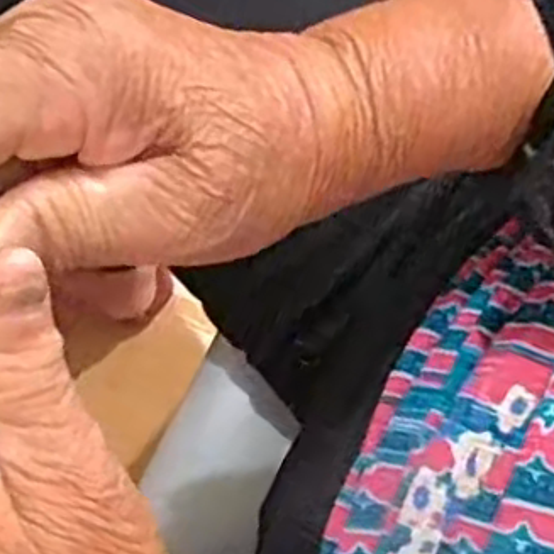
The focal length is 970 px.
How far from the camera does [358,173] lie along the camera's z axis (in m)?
0.26

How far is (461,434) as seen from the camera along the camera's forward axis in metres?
0.27

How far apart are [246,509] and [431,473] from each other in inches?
7.99

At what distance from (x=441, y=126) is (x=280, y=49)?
1.83 inches

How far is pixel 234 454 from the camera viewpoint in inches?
20.63

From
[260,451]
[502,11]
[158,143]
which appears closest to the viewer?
[158,143]

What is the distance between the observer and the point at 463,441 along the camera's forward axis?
0.27 metres

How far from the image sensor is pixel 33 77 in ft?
0.68

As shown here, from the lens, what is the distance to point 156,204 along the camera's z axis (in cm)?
22.1

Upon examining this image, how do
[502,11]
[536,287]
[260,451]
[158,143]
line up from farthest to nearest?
1. [260,451]
2. [536,287]
3. [502,11]
4. [158,143]

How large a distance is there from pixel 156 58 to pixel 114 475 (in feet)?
0.31

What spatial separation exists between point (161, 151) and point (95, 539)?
9.0 cm

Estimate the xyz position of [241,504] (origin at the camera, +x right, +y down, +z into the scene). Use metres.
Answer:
(-0.017, 0.109, 0.461)

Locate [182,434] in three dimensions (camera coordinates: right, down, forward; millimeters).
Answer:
(-61, 101, 610)

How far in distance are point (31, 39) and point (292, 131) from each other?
65 mm

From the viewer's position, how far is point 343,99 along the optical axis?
0.25m

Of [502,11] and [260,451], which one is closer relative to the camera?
[502,11]

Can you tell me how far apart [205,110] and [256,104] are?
15 millimetres

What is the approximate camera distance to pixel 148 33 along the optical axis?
217 millimetres

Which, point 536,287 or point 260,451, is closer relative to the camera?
point 536,287

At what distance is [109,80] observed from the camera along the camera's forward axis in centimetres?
21.0

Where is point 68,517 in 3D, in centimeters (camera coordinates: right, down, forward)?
(-4.6, 5.3, 20.9)
